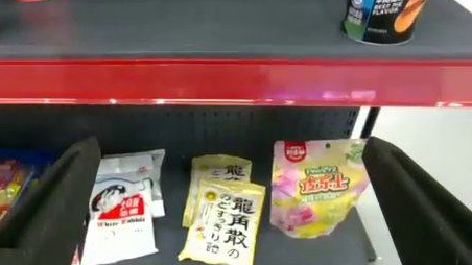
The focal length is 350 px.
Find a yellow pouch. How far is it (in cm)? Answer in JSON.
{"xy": [221, 235], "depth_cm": 63.2}
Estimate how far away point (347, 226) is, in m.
0.677
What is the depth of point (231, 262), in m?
0.602
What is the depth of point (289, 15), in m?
0.361
